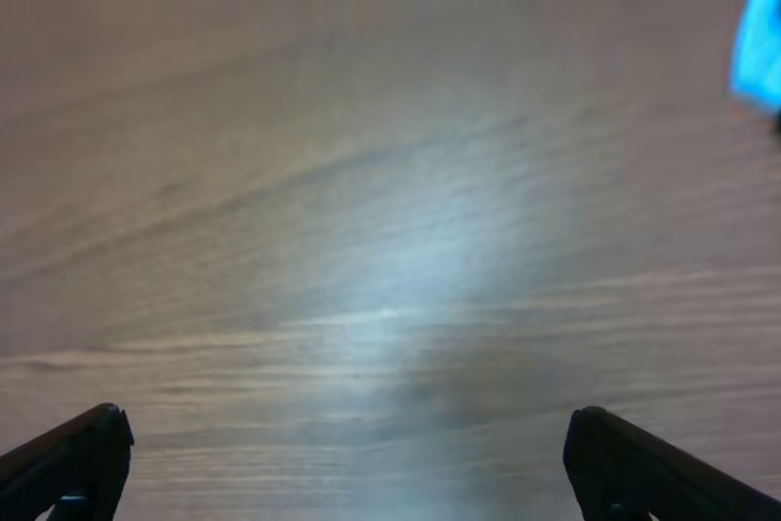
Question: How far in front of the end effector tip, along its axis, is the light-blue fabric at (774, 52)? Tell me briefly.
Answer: About 25.3 cm, forward only.

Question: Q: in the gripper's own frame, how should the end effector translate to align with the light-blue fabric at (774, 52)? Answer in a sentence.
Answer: Move 26.8 cm right and 6.7 cm up to align with the light-blue fabric at (774, 52).

